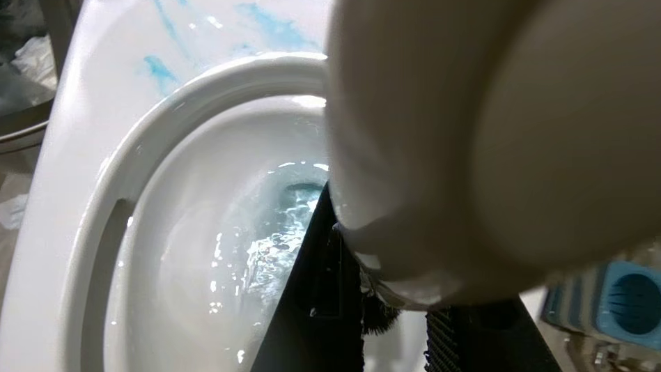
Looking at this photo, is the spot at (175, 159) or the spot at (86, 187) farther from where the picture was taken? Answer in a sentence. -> The spot at (175, 159) is farther.
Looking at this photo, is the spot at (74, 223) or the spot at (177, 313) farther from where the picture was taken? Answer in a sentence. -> The spot at (177, 313) is farther.
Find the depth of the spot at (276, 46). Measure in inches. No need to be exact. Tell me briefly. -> 13 inches.
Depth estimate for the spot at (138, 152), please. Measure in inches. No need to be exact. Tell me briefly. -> 13 inches.
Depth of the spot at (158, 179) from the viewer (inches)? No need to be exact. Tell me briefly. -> 15 inches, roughly.
